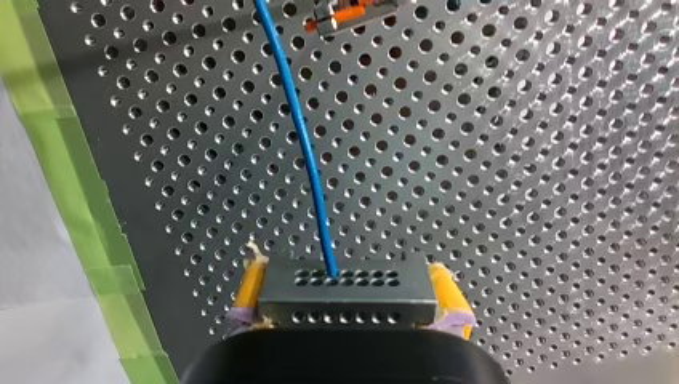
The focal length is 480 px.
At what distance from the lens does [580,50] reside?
1.028ft

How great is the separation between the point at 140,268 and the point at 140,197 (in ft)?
0.20

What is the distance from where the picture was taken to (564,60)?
12.45 inches

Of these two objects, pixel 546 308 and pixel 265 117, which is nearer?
pixel 265 117

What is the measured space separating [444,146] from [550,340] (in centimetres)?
20.2

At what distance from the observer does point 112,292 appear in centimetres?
39.5

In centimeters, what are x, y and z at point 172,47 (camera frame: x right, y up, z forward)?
(-11.0, 10.3, 31.4)

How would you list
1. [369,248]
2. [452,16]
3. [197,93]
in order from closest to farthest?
[452,16] → [197,93] → [369,248]

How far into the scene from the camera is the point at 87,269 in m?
0.39

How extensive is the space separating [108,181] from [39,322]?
15.9cm

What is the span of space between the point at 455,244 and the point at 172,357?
0.26m

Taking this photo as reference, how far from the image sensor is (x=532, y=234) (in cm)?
37.0

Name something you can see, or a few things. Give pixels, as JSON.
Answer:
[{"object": "dark connector block", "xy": [348, 287]}, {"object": "blue cable", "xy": [300, 133]}]

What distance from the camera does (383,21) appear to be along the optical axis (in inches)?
12.09

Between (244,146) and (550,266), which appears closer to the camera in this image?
(244,146)

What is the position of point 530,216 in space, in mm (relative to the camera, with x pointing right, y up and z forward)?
(144, -9, 367)

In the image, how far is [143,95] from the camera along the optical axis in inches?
13.02

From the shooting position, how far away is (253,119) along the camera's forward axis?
1.099 feet
